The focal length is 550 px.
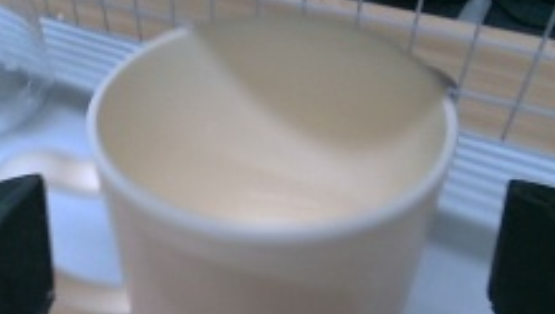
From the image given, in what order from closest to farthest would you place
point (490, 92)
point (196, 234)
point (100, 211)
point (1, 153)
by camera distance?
point (196, 234) < point (100, 211) < point (1, 153) < point (490, 92)

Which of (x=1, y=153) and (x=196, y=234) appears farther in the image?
(x=1, y=153)

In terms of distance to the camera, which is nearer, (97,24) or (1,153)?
(1,153)

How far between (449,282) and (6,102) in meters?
0.20

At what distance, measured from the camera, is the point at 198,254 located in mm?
110

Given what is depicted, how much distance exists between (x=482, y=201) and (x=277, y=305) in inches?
5.51

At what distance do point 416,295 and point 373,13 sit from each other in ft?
0.75

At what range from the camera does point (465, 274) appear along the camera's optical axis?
0.20 meters

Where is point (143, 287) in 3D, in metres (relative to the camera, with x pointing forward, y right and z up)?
(0.134, -0.034, -0.033)

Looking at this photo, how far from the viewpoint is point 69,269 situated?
198 millimetres

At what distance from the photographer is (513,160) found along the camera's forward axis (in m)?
0.25

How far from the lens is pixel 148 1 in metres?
0.38

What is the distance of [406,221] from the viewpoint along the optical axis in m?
0.12

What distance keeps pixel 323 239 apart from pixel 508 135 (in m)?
0.21

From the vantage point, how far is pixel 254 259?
108mm

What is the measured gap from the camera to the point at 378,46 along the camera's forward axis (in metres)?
0.15

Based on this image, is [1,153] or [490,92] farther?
[490,92]

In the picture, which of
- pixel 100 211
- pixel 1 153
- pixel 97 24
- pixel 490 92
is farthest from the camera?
pixel 97 24

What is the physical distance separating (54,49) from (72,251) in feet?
0.50

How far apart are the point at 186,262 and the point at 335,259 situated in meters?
0.03

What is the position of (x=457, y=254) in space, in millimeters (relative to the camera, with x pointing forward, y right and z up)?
(210, 66, -37)

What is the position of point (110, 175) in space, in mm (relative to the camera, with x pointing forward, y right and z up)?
(116, -36, -4)

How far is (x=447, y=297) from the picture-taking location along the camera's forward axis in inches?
7.69
